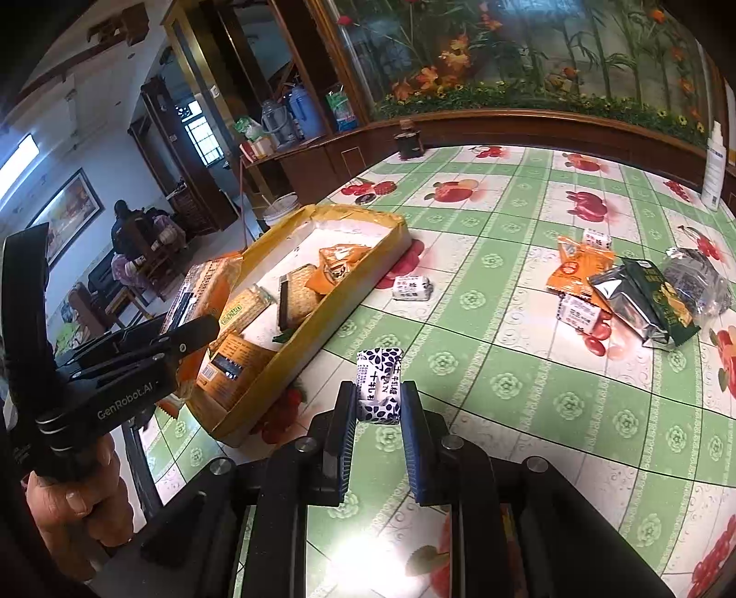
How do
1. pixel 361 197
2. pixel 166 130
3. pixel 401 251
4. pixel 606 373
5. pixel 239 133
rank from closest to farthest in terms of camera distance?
pixel 606 373, pixel 401 251, pixel 361 197, pixel 239 133, pixel 166 130

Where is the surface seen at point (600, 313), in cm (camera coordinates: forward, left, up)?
(18.2, -18.7, 0.3)

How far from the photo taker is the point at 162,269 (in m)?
2.555

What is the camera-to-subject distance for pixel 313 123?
133.8 centimetres

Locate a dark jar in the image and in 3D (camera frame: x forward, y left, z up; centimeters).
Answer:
(408, 142), at (53.6, -7.3, 38.3)

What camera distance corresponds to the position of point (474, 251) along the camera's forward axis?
11.09 inches

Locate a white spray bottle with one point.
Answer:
[715, 165]

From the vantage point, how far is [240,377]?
0.761 ft

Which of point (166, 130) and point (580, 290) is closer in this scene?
point (580, 290)

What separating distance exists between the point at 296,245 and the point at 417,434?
0.376m

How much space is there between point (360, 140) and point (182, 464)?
5.061ft

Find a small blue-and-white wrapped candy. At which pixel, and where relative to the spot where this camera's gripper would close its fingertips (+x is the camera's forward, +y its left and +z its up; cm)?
(380, 384), offset (-1.5, -0.1, 0.9)

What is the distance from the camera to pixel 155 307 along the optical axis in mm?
2479

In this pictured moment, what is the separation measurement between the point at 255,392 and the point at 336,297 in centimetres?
10.6

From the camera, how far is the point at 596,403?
143 millimetres

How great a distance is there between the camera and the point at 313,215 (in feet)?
1.291

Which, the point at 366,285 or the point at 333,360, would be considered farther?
the point at 366,285

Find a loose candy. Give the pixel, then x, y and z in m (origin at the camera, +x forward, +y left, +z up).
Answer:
(413, 287), at (0.253, -0.034, 0.026)

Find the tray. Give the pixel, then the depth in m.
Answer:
(368, 271), 0.273 m

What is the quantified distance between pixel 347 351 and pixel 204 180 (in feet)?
12.729

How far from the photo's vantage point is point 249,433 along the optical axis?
0.214 m

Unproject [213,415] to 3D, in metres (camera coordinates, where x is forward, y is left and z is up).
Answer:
(0.208, 0.142, -0.086)
